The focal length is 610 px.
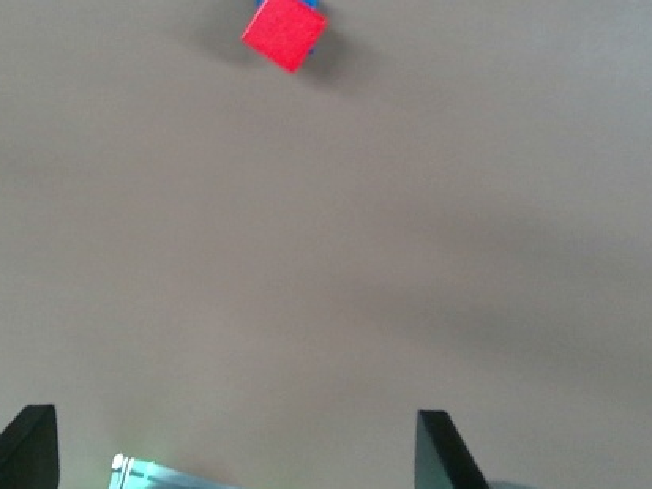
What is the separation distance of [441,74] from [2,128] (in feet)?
1.400

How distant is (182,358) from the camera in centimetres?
66.8

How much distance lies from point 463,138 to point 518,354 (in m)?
0.244

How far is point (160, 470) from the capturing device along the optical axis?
0.723 m

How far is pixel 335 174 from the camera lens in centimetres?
59.5

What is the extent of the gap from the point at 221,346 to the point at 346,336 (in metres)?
0.135

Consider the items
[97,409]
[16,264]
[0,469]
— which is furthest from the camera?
[97,409]

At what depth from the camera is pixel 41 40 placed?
0.543m

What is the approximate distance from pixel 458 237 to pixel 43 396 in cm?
49.2

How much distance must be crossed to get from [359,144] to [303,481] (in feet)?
1.322

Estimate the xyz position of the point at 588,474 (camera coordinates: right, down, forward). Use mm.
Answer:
(294, 258, 726)

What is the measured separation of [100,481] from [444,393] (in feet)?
1.371

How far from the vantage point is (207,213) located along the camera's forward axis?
608 mm

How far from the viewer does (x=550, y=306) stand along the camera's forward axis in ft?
2.129

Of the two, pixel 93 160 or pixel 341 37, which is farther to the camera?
pixel 93 160

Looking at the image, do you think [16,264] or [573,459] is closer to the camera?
[16,264]

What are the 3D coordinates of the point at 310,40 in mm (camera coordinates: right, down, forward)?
(-12, -157, 460)

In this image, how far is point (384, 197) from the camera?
60.4 cm

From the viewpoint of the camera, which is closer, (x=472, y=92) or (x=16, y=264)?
(x=472, y=92)

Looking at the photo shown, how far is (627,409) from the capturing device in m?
0.695

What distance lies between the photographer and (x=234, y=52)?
1.809ft

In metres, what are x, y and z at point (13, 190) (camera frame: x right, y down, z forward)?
(-0.317, -0.055, 0.595)

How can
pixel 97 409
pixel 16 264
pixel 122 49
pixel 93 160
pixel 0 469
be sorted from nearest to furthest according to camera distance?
pixel 0 469
pixel 122 49
pixel 93 160
pixel 16 264
pixel 97 409
